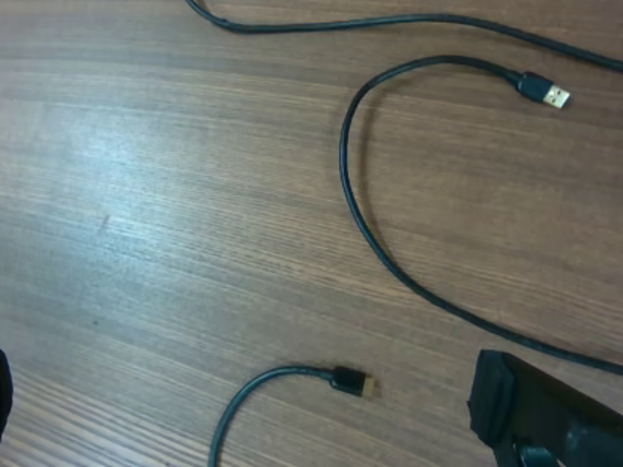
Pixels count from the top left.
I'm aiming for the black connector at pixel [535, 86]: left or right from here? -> Right.
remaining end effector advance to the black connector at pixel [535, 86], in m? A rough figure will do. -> About 0.26 metres.
